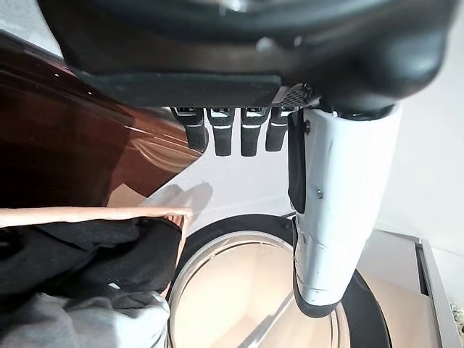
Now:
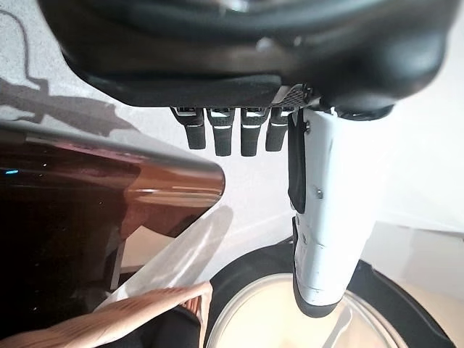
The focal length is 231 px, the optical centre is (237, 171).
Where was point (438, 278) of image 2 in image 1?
[385, 269]
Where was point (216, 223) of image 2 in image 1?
[195, 197]
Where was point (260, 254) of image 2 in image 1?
[232, 220]
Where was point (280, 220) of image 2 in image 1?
[255, 206]
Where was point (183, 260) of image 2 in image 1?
hidden
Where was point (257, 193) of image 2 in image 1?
[237, 177]
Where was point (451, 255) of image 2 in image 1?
[400, 253]
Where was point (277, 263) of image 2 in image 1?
[246, 228]
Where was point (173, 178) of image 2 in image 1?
[171, 127]
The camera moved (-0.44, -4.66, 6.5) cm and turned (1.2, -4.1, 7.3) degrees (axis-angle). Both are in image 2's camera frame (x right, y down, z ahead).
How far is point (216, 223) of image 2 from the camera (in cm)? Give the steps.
In image 1: (195, 197)
Lens distortion: small
Corrected for the turn = (195, 197) rotated by (-1.2, 4.1, -7.3) degrees = (216, 206)
Parallax in y = 206 - 223 = -17 px
Pixels from centre = 206 - 171 = 35 px
Depth = (focal length * move down - pixels from centre * move ahead) / parallax = (231 * (-4.66) - 35 * 6.5) / (-17) = (-1076.46 - 227.5) / (-17) = -1303.96 / (-17) = 76.7 cm
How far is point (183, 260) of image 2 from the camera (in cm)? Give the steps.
In image 1: hidden, so can't triangulate
Estimated depth ≈ 67.9 cm
